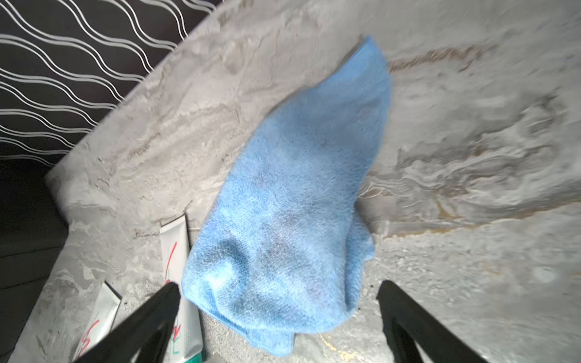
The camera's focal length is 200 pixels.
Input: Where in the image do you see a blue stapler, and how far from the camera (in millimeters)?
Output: no blue stapler in view
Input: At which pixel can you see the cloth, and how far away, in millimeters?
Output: [293, 194], 181 mm
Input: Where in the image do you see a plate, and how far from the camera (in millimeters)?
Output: not in the image
